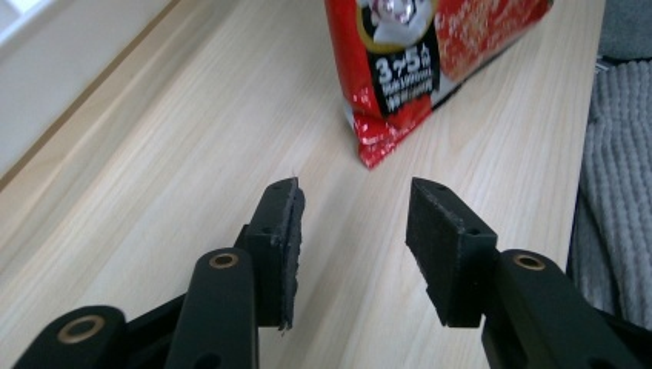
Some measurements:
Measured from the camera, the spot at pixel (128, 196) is 15.1 cm away.
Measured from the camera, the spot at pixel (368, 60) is 13.9 cm away.
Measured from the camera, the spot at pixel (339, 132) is 17.6 cm away.
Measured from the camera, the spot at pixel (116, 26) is 16.0 cm away.
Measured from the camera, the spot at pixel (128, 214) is 14.7 cm away.
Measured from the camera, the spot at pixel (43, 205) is 14.5 cm away.
